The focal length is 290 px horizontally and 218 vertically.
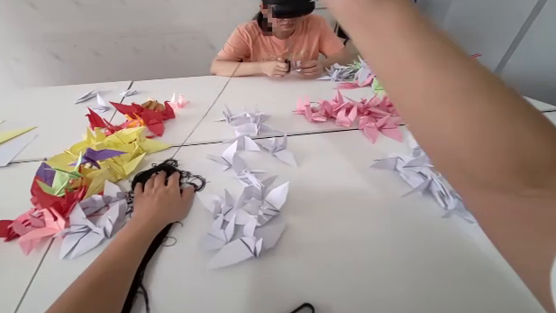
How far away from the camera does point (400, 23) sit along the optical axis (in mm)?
217

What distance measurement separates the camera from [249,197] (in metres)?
0.520

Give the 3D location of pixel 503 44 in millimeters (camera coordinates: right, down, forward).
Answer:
(1145, -775, 1556)

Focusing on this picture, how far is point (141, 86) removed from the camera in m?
0.997

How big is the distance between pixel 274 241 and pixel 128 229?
0.205 metres

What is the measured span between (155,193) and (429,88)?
423 millimetres

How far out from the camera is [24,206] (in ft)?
1.580

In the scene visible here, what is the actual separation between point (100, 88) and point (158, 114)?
476 millimetres

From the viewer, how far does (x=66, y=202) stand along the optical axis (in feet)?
1.426

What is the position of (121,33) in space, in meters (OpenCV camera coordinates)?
(-1.070, -1.117, 1.688)

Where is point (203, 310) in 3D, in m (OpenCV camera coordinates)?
(-0.091, 0.236, 0.364)

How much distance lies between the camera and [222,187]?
55.2 cm

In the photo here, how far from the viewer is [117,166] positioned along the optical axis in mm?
561

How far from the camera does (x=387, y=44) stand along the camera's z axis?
0.748 ft

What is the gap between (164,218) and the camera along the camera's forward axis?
0.419m
